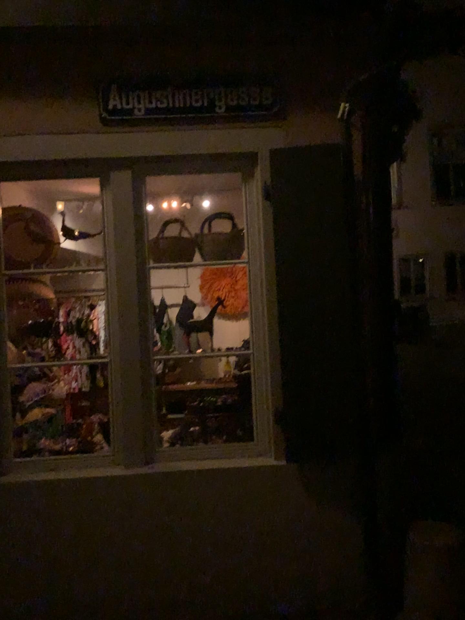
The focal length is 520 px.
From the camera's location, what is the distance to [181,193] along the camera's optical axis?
4191mm

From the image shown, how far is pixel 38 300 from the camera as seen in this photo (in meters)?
2.96

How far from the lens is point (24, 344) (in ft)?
8.96

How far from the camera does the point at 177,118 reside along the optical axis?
2562 millimetres

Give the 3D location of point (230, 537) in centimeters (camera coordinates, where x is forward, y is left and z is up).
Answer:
(252, 1, -114)

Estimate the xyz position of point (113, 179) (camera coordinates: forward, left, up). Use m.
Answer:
(2.57, 0.58, 0.62)

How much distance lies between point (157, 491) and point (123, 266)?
1.12 metres

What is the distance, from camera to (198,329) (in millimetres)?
2678

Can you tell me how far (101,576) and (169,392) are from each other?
0.92m

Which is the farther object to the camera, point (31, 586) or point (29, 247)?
point (29, 247)

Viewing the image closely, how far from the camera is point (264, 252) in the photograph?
8.48ft

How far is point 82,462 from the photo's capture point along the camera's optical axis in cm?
257

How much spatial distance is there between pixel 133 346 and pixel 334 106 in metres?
1.57

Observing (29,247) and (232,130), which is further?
(29,247)

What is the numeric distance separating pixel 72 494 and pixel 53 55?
2122 mm

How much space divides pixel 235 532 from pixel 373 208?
175cm

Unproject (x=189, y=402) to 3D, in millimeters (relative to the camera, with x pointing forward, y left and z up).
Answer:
(2707, 223, -517)

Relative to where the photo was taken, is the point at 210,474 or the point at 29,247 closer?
the point at 210,474

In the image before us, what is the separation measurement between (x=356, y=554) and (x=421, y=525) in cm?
36

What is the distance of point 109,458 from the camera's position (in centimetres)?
258

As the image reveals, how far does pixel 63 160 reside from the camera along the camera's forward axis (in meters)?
2.56
